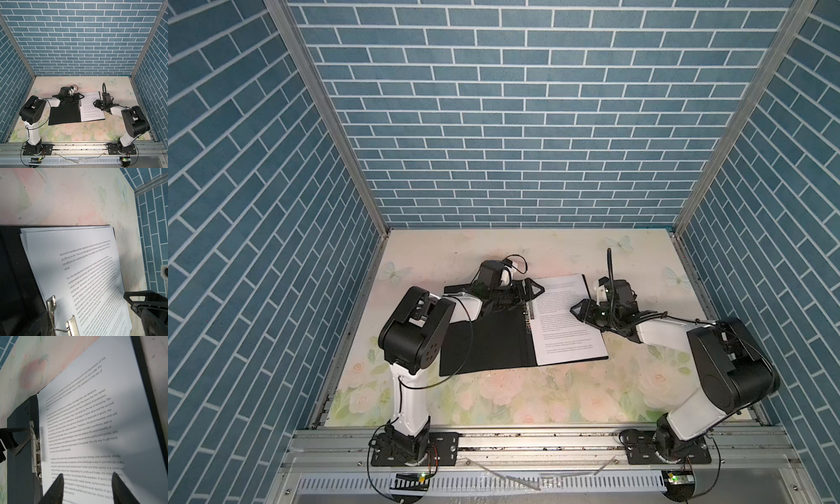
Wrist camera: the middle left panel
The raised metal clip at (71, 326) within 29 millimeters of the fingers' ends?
No
